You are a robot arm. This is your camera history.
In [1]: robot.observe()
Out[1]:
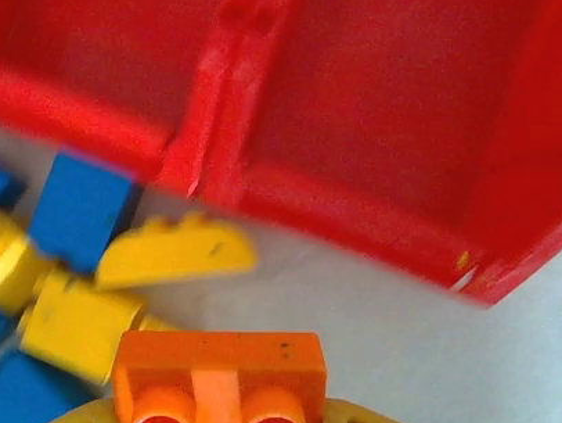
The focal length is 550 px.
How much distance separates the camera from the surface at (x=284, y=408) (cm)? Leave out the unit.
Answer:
7.6
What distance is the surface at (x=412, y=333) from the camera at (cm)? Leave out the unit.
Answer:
24.6
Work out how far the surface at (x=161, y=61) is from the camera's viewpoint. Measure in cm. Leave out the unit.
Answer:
24.0
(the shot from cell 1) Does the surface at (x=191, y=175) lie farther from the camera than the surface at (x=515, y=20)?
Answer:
Nope
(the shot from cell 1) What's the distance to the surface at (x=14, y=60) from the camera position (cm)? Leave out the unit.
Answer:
23.3
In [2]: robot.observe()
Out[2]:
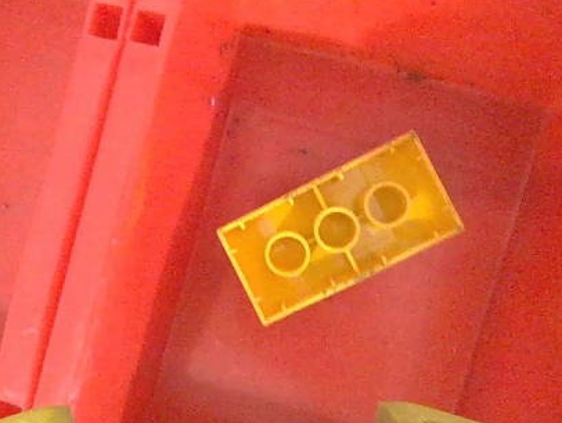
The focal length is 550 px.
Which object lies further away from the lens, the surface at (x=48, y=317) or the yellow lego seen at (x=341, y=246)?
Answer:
yellow lego seen at (x=341, y=246)
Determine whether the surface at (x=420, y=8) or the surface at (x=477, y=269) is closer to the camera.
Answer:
surface at (x=420, y=8)
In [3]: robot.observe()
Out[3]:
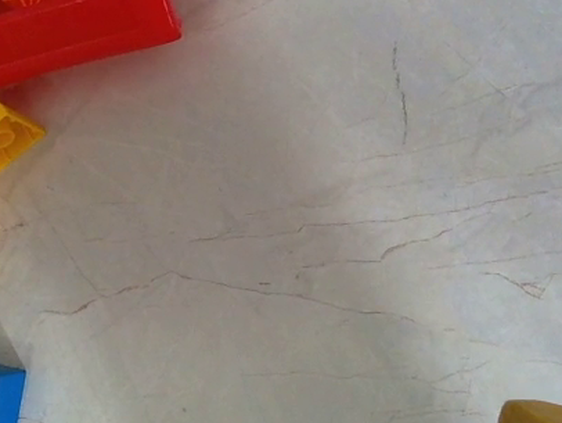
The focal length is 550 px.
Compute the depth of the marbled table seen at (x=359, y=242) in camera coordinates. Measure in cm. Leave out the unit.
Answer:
22.7
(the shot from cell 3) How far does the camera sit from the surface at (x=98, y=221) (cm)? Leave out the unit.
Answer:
24.8
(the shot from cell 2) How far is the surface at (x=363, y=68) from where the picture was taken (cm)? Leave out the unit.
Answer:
18.2
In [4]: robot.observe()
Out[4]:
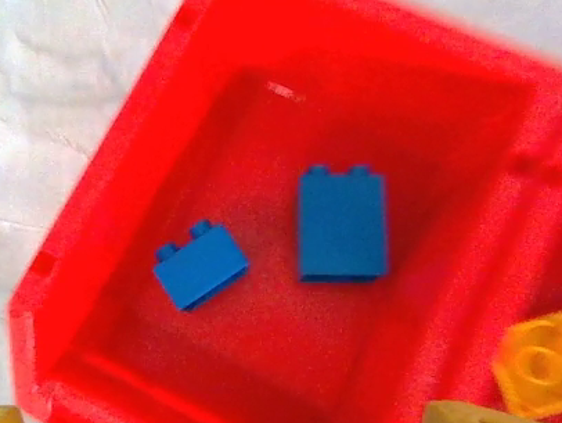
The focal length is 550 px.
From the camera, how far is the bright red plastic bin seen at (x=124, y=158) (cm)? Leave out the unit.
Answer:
16.3
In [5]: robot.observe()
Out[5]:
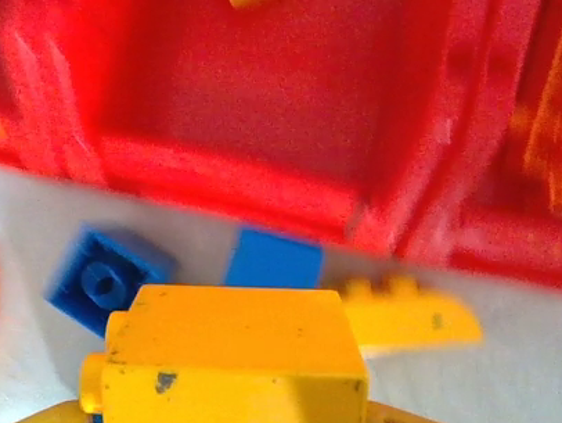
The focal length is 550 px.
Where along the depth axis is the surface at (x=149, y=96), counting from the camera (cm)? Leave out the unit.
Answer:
22.0
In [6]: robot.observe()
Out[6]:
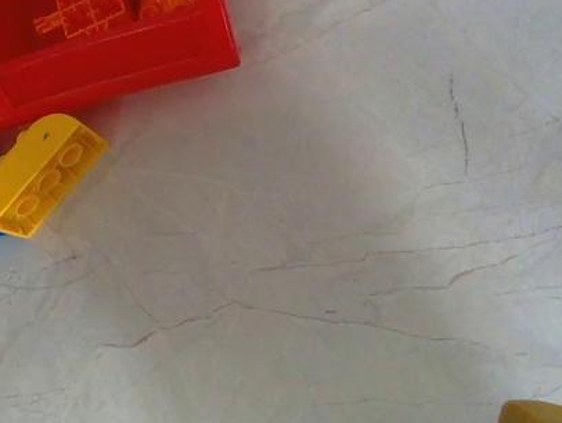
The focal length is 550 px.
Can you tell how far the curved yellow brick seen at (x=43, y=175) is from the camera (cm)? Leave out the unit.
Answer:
24.0
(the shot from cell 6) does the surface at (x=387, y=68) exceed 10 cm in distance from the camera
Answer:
Yep
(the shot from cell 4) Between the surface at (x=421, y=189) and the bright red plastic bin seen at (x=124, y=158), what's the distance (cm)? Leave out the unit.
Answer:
13.2
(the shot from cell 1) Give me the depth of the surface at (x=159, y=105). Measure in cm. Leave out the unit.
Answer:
23.9
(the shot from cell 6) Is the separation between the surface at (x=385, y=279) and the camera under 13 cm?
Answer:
Nope
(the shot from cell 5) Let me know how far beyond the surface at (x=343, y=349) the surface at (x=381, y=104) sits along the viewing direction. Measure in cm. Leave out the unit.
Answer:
14.2
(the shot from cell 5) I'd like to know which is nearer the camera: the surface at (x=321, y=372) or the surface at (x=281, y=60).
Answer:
surface at (x=321, y=372)
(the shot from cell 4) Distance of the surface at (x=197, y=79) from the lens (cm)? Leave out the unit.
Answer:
19.3
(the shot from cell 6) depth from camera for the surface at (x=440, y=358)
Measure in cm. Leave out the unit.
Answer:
22.5
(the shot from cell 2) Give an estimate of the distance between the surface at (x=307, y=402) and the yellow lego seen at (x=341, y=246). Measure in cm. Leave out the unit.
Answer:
5.9
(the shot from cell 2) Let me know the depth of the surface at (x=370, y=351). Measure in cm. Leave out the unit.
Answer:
18.3
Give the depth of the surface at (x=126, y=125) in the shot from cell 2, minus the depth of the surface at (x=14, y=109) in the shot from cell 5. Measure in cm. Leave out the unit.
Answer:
-7.7
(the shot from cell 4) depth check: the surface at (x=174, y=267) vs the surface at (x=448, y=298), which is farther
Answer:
surface at (x=174, y=267)
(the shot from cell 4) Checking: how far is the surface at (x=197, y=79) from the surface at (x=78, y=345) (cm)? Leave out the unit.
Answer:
10.9
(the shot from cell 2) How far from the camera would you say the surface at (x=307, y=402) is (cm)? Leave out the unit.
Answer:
18.4
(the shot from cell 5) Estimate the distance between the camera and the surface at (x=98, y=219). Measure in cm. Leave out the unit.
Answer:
22.8
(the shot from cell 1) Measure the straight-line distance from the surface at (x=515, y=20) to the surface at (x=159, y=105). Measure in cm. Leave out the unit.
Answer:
15.7
